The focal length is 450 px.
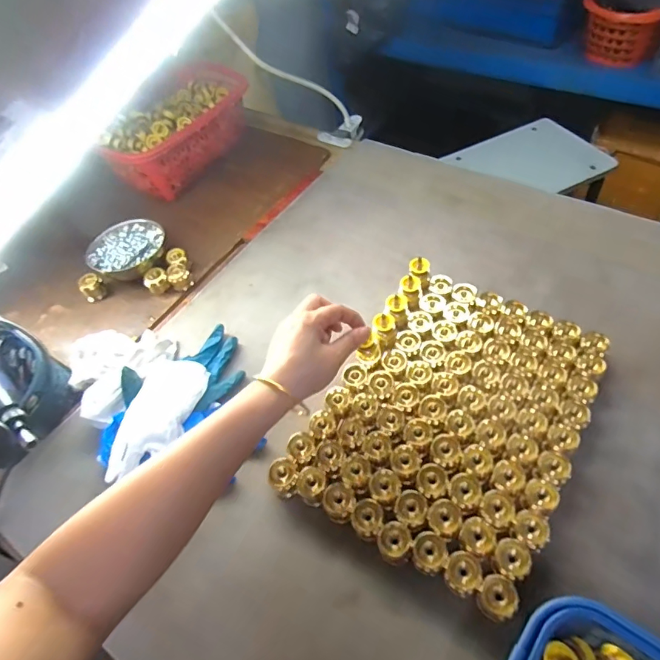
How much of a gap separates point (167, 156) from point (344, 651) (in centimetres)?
68.6

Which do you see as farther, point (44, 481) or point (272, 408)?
point (44, 481)

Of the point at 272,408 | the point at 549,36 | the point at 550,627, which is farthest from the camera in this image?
the point at 549,36

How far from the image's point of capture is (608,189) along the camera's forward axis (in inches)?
43.12

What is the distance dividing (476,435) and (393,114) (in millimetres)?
1153

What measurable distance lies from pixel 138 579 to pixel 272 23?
117.0 centimetres

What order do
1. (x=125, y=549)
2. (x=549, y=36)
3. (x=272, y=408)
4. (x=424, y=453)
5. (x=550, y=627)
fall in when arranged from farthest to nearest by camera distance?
(x=549, y=36) > (x=424, y=453) > (x=272, y=408) > (x=125, y=549) > (x=550, y=627)

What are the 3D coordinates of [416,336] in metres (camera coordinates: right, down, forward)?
(0.105, 0.006, 0.538)

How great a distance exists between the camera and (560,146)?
38.26 inches

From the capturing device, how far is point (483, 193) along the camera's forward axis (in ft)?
2.261

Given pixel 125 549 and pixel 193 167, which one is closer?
pixel 125 549

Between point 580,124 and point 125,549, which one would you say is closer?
point 125,549

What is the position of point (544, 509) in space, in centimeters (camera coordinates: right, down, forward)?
(19.8, 16.2, 41.2)

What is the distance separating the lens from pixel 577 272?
585mm

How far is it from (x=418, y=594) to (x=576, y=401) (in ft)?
0.807

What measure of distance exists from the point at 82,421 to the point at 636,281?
715 millimetres

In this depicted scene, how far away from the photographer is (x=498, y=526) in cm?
41.3

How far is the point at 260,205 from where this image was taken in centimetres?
75.3

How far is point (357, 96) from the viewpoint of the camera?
50.41 inches

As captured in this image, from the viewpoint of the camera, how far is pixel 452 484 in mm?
439

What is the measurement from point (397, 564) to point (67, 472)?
1.283ft

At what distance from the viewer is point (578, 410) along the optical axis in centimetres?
45.8

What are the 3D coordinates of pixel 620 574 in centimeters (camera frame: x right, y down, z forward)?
(25.5, 21.2, 39.2)
